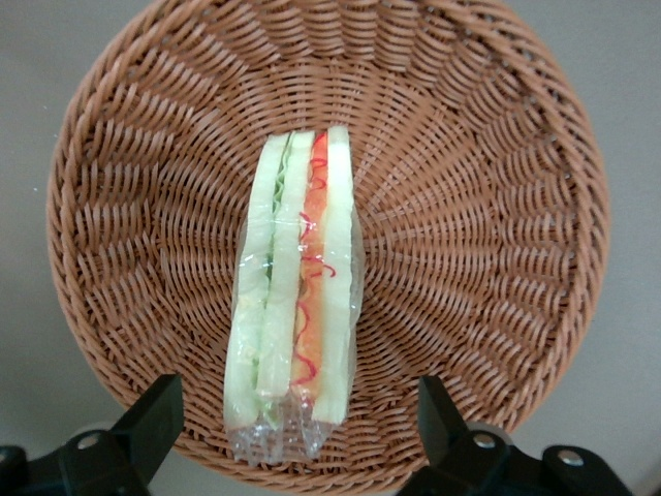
To line the gripper up with the basket @ (496, 207), it needs to move 11.2 cm to the right.
In the tool frame, the up-or-down offset from the tool line to the basket @ (496, 207) is 6.6 cm up.
The straight-line distance between the gripper tips and the sandwich @ (300, 300) is 3.3 cm.
The approach-axis offset between the TCP and the basket @ (496, 207) is 9.1 cm.
